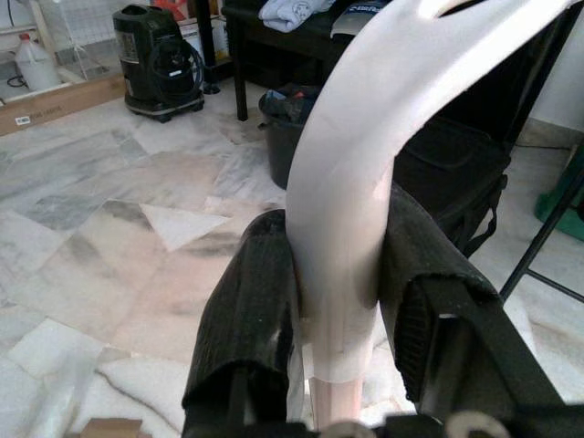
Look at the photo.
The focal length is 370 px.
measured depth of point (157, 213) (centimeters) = 112
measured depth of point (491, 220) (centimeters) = 102
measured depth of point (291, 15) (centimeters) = 109
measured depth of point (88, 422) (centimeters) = 69
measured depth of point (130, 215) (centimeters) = 111
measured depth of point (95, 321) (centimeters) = 85
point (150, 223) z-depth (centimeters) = 109
